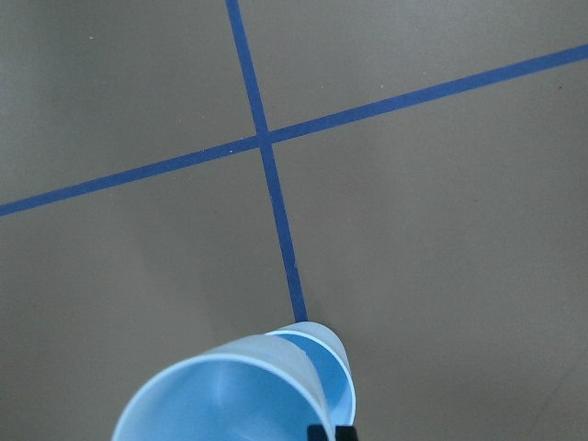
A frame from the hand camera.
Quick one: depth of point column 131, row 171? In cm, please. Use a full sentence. Point column 131, row 171 sits 35.9 cm from the camera.
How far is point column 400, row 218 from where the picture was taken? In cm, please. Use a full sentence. Measured from the camera, point column 400, row 218 is 31.5 cm away.
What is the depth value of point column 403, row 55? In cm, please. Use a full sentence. The camera's distance to point column 403, row 55 comes out to 31.9 cm.
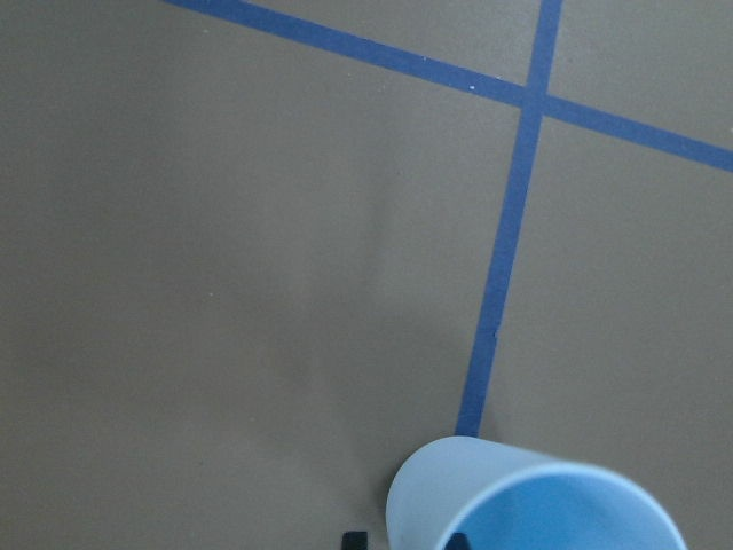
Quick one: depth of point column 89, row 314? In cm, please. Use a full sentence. Point column 89, row 314 sits 20.0 cm from the camera.
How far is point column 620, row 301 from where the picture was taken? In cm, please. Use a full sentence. Measured from the camera, point column 620, row 301 is 23.2 cm away.
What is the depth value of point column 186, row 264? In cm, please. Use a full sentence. The camera's distance to point column 186, row 264 comes out to 20.7 cm.
